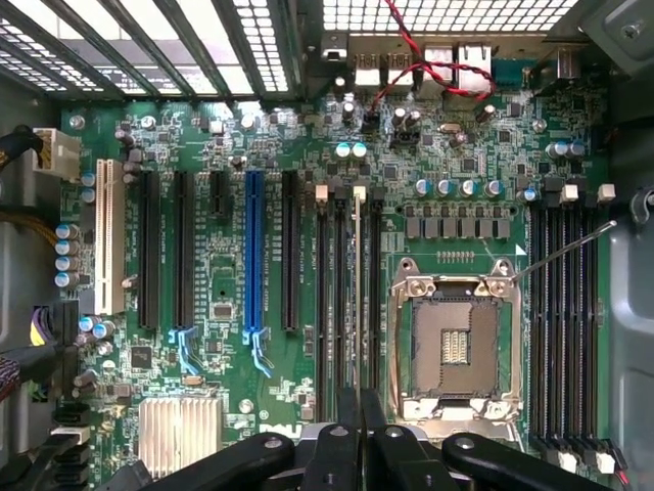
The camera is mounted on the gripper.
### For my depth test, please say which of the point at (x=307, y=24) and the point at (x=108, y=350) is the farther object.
The point at (x=108, y=350) is the farther one.

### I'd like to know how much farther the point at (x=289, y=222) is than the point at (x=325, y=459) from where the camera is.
My estimate is 5.6 inches.

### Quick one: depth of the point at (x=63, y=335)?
Around 8.7 inches.

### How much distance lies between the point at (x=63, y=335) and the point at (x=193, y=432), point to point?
They're about 3.5 inches apart.

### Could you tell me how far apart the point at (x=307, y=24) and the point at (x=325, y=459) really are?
About 7.2 inches apart.

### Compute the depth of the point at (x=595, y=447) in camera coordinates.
8.7 inches.

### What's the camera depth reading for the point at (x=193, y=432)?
Depth: 9.0 inches.

